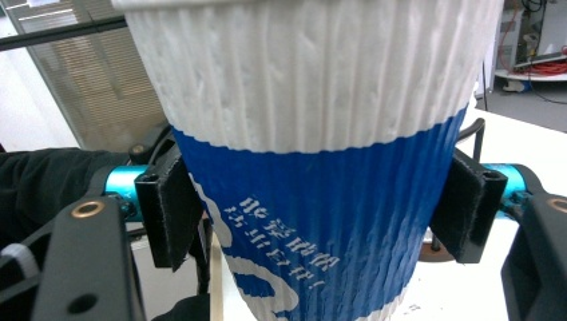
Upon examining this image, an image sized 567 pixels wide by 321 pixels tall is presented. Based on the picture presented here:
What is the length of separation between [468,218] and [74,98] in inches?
108.81

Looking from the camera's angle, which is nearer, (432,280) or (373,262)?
(373,262)

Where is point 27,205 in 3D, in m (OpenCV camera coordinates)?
(-0.286, 0.051, 0.322)

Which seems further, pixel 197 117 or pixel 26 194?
pixel 26 194

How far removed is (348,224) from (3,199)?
1.361 feet

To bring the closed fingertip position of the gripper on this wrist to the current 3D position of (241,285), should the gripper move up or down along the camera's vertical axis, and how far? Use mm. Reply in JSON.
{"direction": "down", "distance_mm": 32}

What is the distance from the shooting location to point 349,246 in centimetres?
6.8

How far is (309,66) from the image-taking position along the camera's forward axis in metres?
0.045

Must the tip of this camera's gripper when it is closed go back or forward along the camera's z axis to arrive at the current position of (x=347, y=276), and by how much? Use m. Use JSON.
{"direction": "back", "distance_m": 0.039}

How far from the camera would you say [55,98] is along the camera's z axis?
2190 mm

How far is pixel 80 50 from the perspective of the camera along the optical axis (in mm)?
2111

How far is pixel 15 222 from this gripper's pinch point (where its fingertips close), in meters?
0.385

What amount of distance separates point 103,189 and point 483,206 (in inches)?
4.00

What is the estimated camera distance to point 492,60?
2358 millimetres

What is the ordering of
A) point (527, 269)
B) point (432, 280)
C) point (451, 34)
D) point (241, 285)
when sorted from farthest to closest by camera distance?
1. point (432, 280)
2. point (241, 285)
3. point (527, 269)
4. point (451, 34)

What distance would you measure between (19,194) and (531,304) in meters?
0.432

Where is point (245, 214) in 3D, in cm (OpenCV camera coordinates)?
(-0.9, 1.2, 6.5)

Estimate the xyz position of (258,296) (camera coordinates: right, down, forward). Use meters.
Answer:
(-0.007, 0.040, 0.085)

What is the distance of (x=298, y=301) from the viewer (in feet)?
0.259

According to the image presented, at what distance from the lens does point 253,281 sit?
3.20 inches

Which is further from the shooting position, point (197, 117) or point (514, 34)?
point (514, 34)

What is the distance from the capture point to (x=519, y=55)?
8.016ft

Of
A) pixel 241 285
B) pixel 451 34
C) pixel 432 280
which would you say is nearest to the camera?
pixel 451 34

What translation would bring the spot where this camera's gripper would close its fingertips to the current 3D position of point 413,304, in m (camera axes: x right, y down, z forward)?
(0.102, 0.117, 0.134)

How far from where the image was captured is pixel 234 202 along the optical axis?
2.53 inches

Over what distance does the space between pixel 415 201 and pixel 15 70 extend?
2.854 m

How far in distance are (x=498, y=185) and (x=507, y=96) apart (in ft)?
9.475
